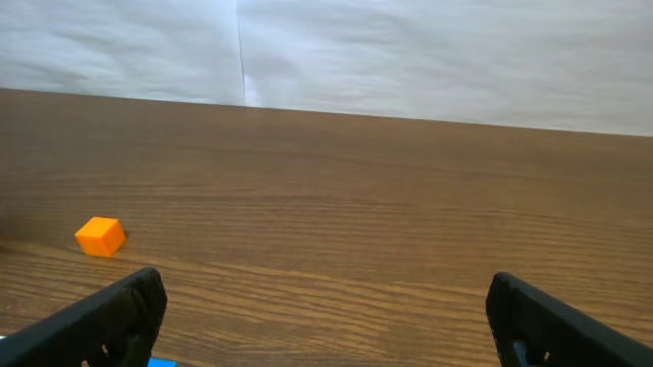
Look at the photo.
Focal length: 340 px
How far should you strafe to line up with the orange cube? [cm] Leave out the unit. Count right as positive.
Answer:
-21
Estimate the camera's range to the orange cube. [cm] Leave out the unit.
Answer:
31
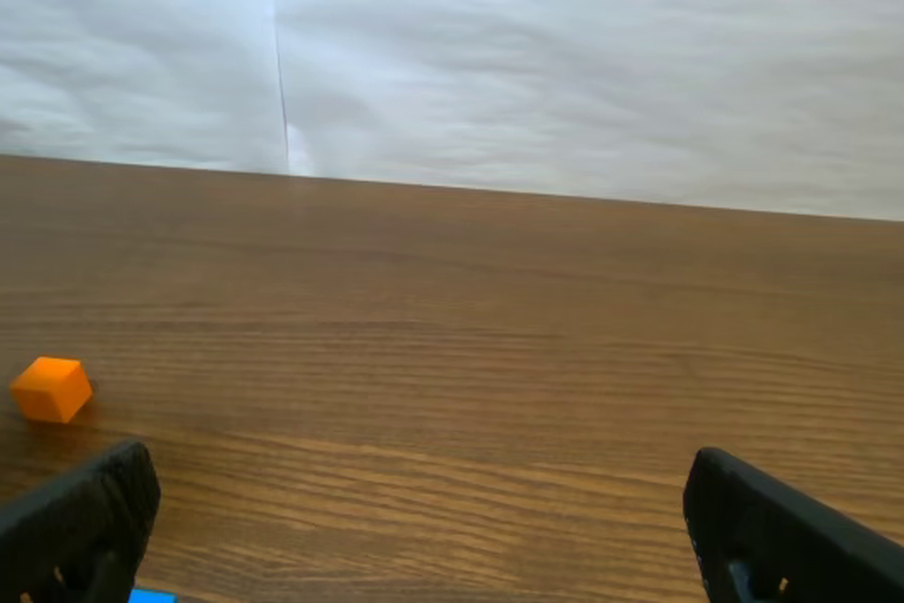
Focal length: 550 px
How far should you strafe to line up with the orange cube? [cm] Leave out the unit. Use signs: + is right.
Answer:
-21
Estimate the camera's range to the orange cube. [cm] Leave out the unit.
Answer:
31
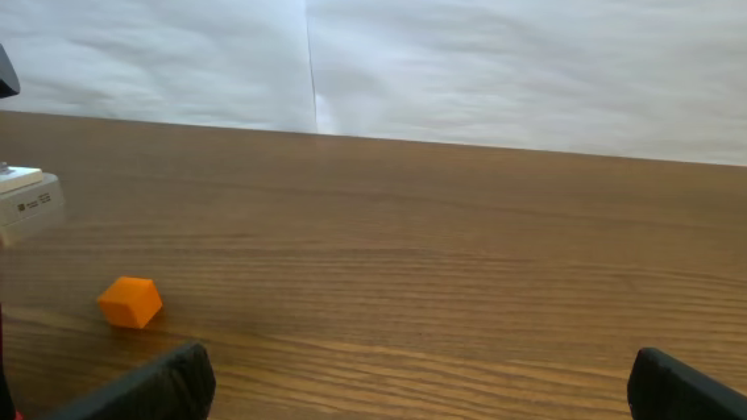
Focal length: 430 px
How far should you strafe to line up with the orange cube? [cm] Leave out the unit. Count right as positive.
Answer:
-21
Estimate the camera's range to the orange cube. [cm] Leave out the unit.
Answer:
31
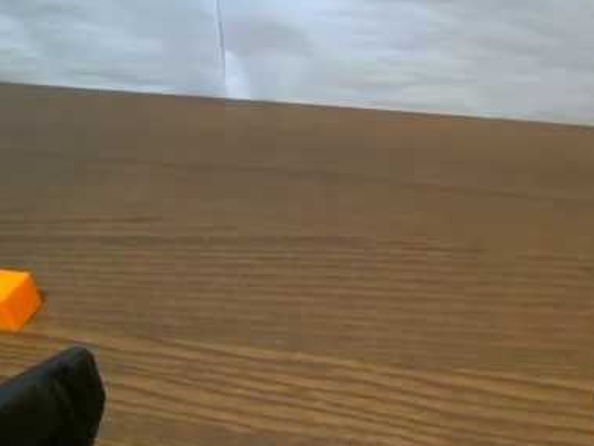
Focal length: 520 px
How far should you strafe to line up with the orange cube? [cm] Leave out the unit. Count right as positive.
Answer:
-21
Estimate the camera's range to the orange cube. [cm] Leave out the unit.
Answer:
31
